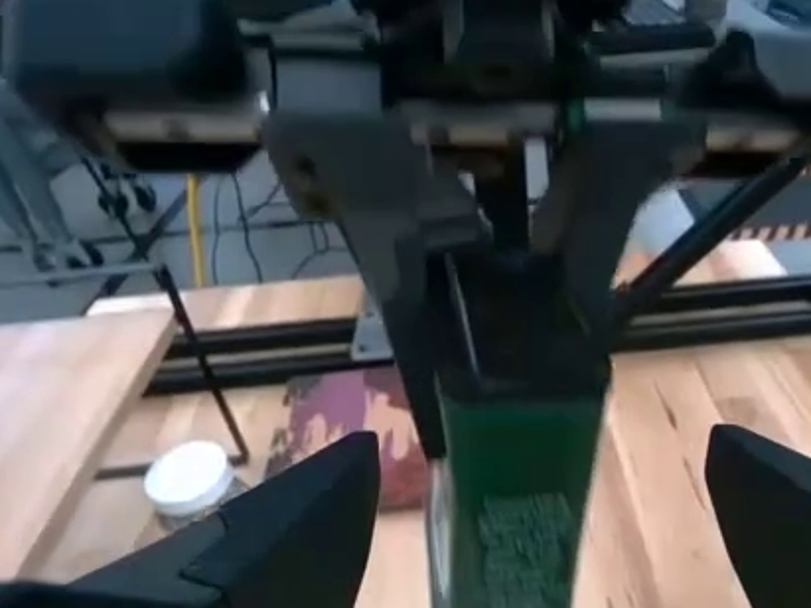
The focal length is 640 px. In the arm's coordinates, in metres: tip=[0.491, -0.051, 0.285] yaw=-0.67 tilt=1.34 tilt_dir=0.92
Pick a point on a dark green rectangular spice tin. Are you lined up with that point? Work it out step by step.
Dark green rectangular spice tin: pixel (519, 547)
Spot straight below the gripper: (554, 473)
Offset right in the image ~ -0.008 m
Offset up in the image ~ 0.002 m
Image right, in the arm's axes = (cos(yaw), sin(yaw)) = (cos(-0.67), sin(-0.67)) = (0.784, -0.621)
Image up, in the arm's axes = (-sin(yaw), cos(yaw)) = (0.621, 0.784)
Move = offset right * image right + offset up * image up = -0.008 * (0.784, -0.621) + 0.002 * (0.621, 0.784) = (-0.005, 0.007) m
New position = tip + move = (0.491, -0.051) + (-0.005, 0.007) = (0.486, -0.044) m
Distance to move = sqrt((-0.005)**2 + 0.007**2) = 0.009 m
Lined up (within 0.02 m)? 0.009 < 0.02, so yes
